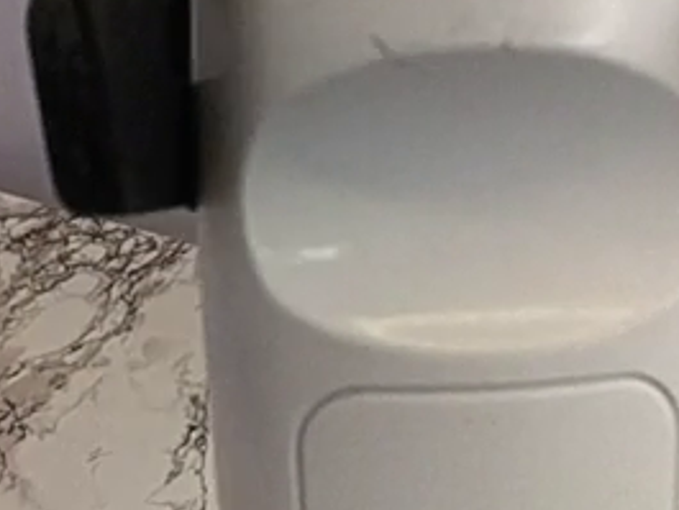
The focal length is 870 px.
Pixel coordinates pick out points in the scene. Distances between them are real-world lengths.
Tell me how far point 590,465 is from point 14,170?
2.617 feet

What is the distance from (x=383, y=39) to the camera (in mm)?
73

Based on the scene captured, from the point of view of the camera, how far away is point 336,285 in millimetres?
79

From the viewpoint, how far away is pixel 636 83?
0.07 m

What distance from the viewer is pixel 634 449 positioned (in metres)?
0.08

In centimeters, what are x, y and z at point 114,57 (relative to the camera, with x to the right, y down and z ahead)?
(-2.0, -1.7, 7.3)

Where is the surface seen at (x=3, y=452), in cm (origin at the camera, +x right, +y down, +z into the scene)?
(-21.0, 12.5, 50.7)

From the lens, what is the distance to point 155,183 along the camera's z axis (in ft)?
0.27

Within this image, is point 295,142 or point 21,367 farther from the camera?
point 21,367

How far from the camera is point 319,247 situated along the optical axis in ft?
0.26

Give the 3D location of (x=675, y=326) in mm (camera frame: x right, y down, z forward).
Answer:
(31, 7, 77)

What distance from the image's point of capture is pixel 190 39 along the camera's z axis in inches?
3.47

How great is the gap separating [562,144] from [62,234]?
682mm

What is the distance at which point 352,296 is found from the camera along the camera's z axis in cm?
7.8

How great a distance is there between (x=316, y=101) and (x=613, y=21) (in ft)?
0.09

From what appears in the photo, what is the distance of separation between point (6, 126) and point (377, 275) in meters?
0.77

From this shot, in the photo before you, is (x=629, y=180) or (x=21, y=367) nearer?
(x=629, y=180)

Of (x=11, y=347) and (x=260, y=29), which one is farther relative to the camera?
(x=11, y=347)

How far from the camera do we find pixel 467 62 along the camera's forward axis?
0.07 meters
